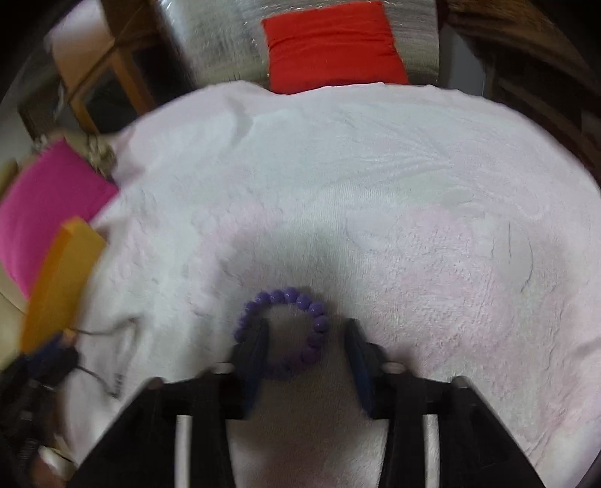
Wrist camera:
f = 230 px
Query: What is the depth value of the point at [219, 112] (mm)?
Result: About 356 millimetres.
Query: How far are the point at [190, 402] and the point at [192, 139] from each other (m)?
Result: About 0.468 metres.
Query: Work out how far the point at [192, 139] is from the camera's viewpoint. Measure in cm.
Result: About 37.1 centimetres.
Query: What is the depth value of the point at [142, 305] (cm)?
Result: About 17.5 centimetres.
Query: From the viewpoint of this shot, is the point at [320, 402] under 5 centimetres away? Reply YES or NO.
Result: NO.
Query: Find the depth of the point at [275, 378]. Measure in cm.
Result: About 11.7 centimetres.
